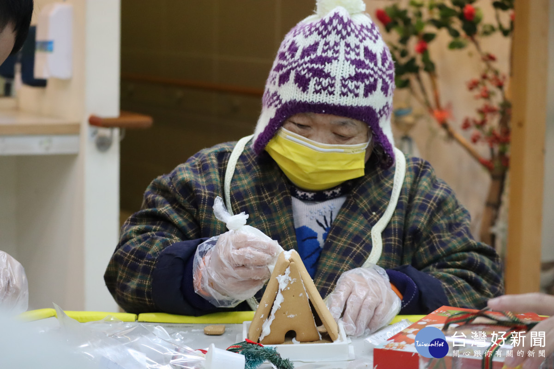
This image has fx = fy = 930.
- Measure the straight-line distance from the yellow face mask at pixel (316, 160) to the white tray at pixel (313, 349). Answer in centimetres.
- About 39.3 cm apart.
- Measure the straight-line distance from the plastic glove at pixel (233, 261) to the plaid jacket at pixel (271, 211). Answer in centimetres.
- About 28.5 cm apart.
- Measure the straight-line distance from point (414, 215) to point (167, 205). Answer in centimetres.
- About 39.8 cm apart.
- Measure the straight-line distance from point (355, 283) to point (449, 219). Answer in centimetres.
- About 28.6 cm apart.
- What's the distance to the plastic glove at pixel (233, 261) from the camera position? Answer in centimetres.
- Roughly 122.2 cm.
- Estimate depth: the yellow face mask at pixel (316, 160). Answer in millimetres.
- The yellow face mask at pixel (316, 160) sits about 1447 mm away.
